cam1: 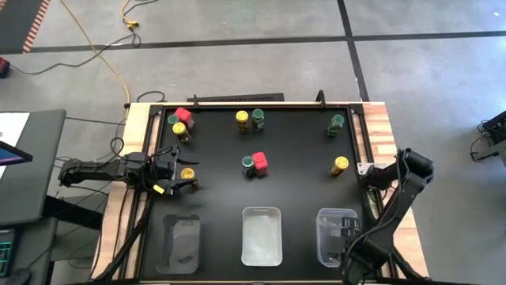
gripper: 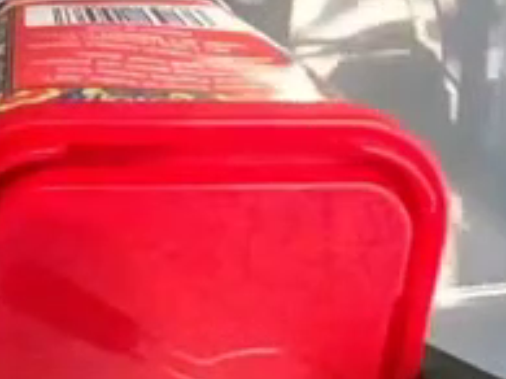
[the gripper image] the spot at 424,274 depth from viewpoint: 0.08 metres
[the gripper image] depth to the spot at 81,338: 0.08 metres
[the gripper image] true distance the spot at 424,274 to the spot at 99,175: 0.03 metres
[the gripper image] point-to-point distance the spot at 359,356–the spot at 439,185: 0.02 metres
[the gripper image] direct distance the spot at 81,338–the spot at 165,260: 0.01 metres
